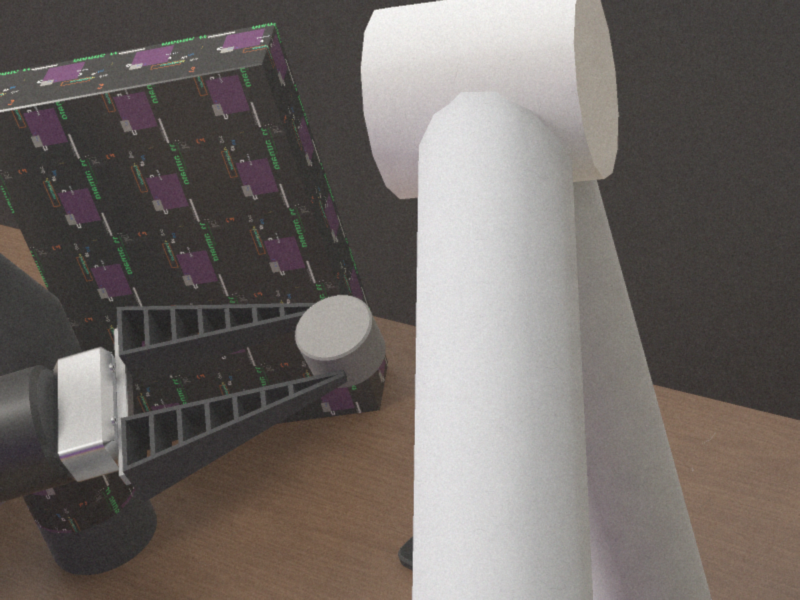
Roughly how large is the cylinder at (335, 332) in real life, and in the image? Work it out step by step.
Real size ≈ 4.6 cm
Opposite edges: (320, 301), (360, 382)
Apparent size = √((360 - 320)² + (382 - 301)²) = 90 px
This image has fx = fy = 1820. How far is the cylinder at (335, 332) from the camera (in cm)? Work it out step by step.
Distance from the camera = focal length × real size / apparent size = 1820 × 4.6 / 90 = 93.0 cm
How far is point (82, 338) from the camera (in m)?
1.282
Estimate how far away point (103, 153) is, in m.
1.185
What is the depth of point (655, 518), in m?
0.671
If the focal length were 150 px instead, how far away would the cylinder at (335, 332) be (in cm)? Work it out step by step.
Distance from the camera = focal length × real size / apparent size = 150 × 4.6 / 90 = 7.7 cm
